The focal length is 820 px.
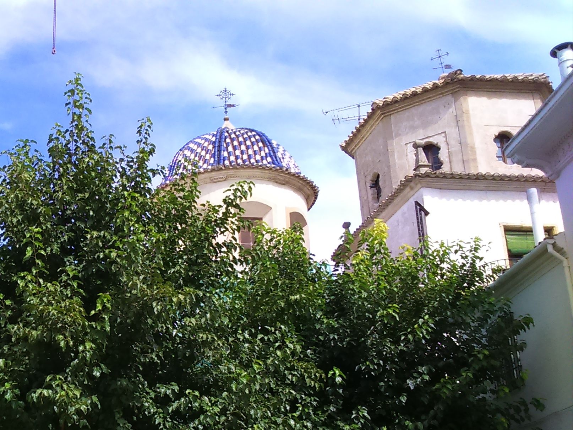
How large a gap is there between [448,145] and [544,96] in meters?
2.51

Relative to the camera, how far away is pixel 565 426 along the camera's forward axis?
1076 centimetres

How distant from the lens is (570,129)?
10164 mm

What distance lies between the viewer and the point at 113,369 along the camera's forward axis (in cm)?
884

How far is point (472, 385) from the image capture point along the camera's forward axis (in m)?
10.9

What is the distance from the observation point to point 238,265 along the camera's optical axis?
36.2ft

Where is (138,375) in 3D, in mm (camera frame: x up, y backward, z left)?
(-1729, -8812, 1598)

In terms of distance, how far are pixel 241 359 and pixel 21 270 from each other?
275 centimetres

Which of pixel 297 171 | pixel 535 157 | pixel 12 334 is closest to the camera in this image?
pixel 12 334

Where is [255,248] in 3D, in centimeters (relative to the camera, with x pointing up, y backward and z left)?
(-47, -1144, 43)

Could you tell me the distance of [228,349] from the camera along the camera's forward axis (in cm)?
923

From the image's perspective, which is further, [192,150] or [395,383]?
[192,150]

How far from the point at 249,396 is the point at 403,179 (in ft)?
27.6

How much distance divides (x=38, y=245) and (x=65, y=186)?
2.98ft

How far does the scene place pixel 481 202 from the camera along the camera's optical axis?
16141 millimetres

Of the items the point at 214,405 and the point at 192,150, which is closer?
the point at 214,405

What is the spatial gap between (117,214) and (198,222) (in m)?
1.35

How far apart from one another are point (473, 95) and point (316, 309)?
8.50 metres

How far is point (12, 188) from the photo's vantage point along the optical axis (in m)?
9.23

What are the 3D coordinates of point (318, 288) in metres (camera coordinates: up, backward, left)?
(-1.00, -11.11, -0.43)

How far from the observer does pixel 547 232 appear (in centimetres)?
1634

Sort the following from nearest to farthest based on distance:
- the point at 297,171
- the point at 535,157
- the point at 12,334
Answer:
the point at 12,334 → the point at 535,157 → the point at 297,171

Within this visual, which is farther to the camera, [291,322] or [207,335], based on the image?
[291,322]
